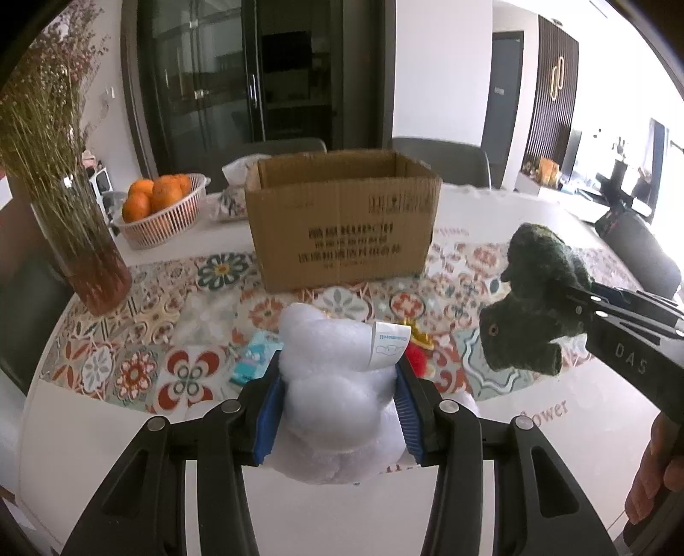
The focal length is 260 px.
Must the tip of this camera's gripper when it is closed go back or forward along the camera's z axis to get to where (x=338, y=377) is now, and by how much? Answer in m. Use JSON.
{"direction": "back", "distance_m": 0.040}

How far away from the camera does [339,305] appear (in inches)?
13.69

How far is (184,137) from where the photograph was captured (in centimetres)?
123.3

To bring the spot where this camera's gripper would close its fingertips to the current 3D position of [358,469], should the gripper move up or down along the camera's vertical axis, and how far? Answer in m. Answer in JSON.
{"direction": "down", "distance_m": 0.043}

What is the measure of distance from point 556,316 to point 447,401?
4.87 inches

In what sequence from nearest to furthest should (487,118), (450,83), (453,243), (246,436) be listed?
(246,436) → (453,243) → (450,83) → (487,118)

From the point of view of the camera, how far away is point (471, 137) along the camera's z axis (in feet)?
4.16

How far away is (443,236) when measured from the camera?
471 millimetres

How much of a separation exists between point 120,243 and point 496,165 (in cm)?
356.8

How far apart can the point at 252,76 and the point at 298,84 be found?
1.88 m

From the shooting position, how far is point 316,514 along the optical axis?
17.0 centimetres

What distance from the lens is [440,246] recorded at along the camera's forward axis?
0.45 meters

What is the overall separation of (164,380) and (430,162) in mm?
821

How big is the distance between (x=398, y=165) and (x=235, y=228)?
337mm

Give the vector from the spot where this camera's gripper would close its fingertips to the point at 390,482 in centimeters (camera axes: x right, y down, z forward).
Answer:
(4.7, 14.1, 6.1)

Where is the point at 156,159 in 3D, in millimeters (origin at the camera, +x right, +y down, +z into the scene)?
(-1204, -869, 1264)

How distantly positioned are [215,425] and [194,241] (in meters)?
0.50

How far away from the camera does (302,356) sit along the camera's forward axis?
0.319 ft

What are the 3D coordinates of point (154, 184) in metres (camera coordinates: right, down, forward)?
(-0.418, -0.241, 0.454)

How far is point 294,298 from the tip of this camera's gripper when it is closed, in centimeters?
23.5

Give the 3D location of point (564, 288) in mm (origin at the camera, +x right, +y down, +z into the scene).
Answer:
(144, -2, 122)

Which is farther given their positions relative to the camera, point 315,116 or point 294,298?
point 315,116

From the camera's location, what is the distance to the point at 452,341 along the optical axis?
11.90 inches

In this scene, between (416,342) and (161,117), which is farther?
(161,117)

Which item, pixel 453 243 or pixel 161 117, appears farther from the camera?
pixel 161 117

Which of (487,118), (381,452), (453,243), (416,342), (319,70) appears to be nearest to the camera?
(381,452)

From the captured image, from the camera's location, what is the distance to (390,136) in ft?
4.18
